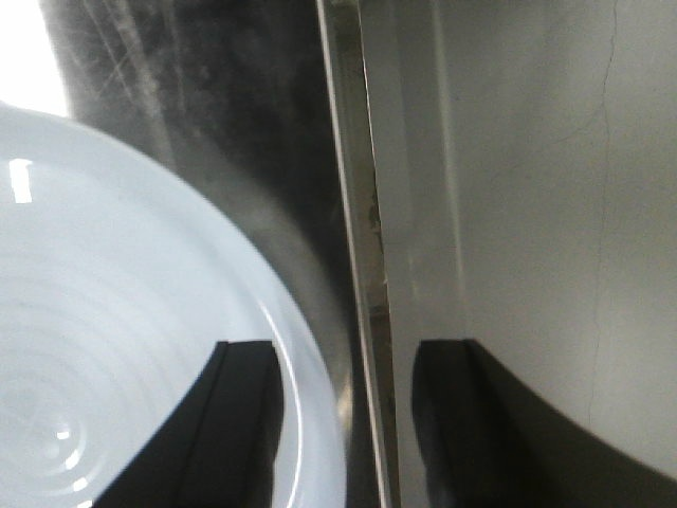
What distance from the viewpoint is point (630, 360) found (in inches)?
33.80

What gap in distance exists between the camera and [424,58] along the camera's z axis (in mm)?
871

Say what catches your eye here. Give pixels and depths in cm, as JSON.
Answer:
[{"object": "grey floor", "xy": [550, 212], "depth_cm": 86.3}]

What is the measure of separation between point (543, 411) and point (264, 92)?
3.73 inches

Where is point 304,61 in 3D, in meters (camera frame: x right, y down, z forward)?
(-0.009, -0.044, 0.131)

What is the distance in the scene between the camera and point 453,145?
2.872 feet

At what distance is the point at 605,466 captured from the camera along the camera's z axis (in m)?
0.069

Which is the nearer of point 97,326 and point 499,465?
point 499,465

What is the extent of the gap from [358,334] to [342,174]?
4.5 centimetres

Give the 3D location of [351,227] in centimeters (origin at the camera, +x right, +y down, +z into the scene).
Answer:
(0.4, -0.2, 13.9)

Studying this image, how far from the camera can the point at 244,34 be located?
130 millimetres

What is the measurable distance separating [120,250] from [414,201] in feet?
2.638

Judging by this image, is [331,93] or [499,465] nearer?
[499,465]

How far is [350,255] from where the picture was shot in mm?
140

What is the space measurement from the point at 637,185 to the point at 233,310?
868 millimetres

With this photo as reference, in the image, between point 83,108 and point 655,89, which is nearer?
point 83,108

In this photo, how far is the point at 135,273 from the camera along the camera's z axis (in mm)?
143

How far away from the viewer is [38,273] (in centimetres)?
14.5
